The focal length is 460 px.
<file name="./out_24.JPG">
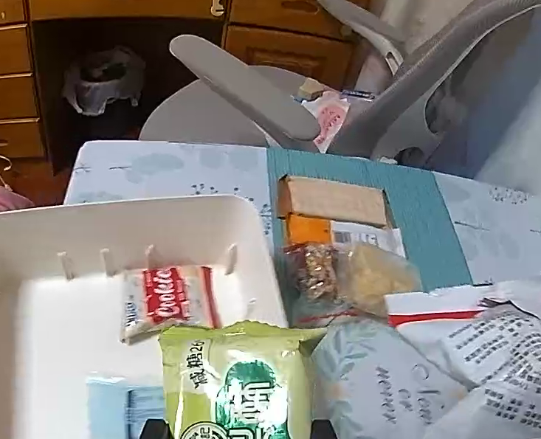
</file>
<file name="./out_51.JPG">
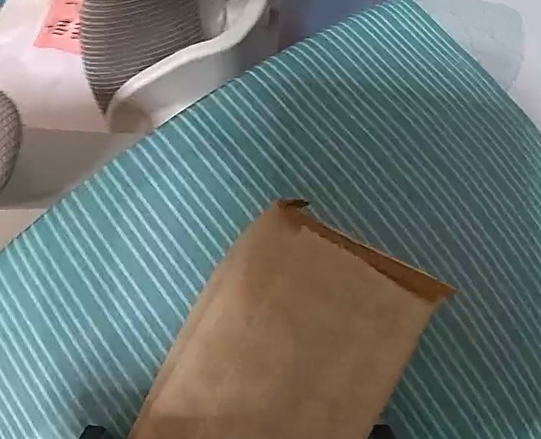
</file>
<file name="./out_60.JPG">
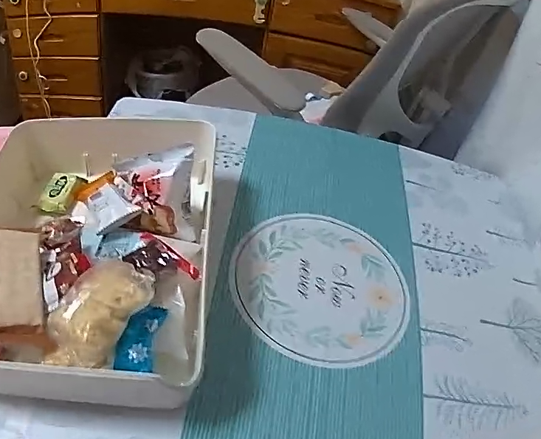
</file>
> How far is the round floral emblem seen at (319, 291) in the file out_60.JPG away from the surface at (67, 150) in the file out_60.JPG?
Around 34.5 centimetres
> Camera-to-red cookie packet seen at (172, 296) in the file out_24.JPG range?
Around 36.3 centimetres
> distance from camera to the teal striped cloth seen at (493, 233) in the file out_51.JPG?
Around 12.4 centimetres
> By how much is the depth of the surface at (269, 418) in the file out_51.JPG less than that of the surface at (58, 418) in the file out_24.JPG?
19.2 centimetres
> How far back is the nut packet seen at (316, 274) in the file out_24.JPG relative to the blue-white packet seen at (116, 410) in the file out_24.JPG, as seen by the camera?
Around 11.9 centimetres
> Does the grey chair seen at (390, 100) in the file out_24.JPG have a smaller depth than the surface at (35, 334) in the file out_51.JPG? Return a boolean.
False
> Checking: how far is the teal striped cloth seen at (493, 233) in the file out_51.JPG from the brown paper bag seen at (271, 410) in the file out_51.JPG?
Around 8.2 centimetres
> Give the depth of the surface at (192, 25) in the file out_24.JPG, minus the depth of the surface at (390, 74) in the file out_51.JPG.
92.4 centimetres
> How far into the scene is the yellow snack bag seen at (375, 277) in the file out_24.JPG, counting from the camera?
Around 39.0 centimetres
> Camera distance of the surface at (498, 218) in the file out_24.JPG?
Around 56.4 centimetres
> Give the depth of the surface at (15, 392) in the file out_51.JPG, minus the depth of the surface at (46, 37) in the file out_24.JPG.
-97.6 centimetres
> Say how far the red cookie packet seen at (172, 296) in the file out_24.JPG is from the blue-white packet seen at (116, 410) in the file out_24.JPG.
Around 11.3 centimetres
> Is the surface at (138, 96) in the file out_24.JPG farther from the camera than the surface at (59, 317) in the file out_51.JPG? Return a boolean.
True
